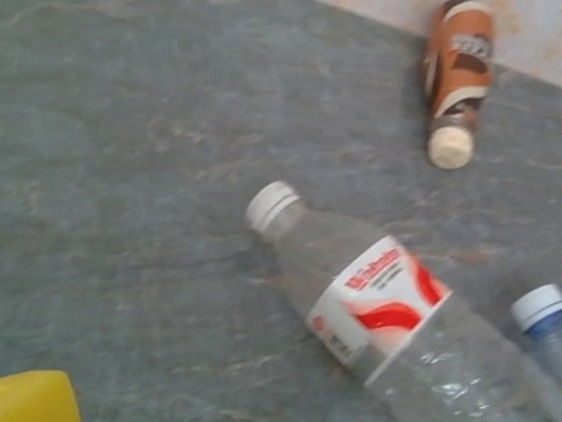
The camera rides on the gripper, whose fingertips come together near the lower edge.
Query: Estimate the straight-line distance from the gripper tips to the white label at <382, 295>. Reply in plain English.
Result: The white label at <382, 295> sits 21.2 centimetres from the gripper's fingertips.
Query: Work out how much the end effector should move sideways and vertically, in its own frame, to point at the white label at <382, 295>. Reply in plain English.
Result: The sideways and vertical offset from the gripper's axis to the white label at <382, 295> is 0.6 centimetres right and 11.2 centimetres down.
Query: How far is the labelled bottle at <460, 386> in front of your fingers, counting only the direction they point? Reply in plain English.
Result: Along where the gripper points, the separation between its tips and the labelled bottle at <460, 386> is 15.0 centimetres.
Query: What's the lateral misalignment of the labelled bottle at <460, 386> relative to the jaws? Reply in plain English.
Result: The lateral move that lines the hand up with the labelled bottle at <460, 386> is 4.3 centimetres right.
